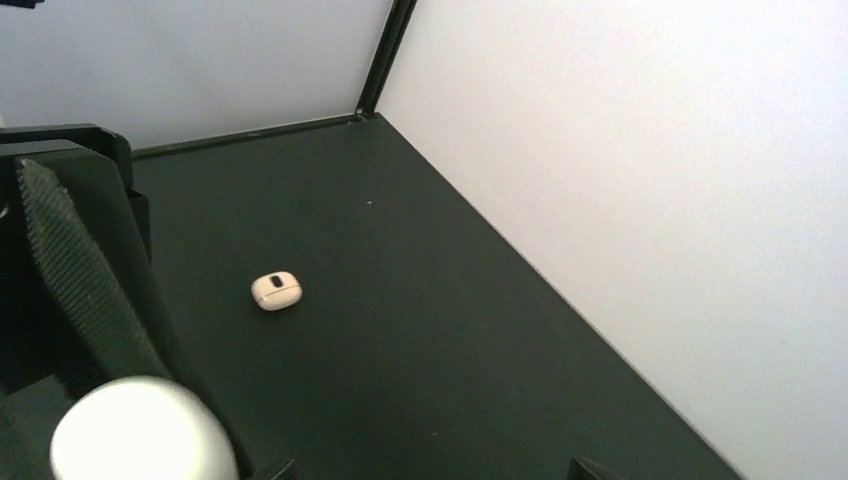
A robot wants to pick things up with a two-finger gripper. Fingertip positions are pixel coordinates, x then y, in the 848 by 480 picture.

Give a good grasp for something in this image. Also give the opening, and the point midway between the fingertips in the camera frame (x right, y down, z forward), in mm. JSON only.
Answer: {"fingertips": [[244, 309], [302, 283]], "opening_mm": 79, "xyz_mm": [-174, 66, 523]}

